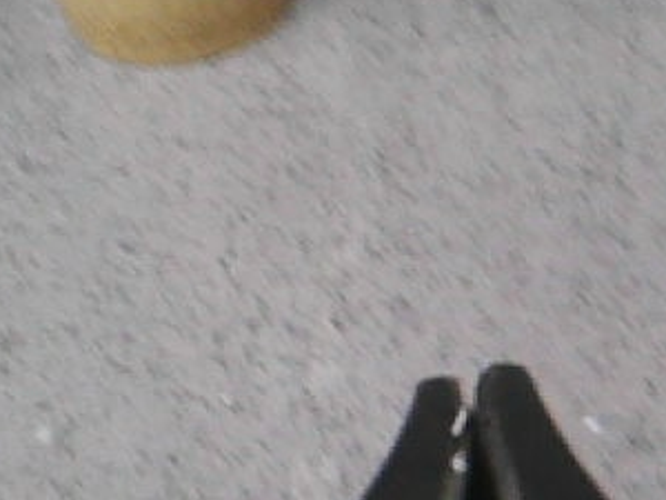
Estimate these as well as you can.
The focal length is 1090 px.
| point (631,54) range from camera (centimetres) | 34.6 |
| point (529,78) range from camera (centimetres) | 34.3 |
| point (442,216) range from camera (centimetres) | 31.1 |
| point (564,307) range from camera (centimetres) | 28.8 |
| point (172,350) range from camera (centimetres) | 29.2 |
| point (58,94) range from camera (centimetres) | 35.4 |
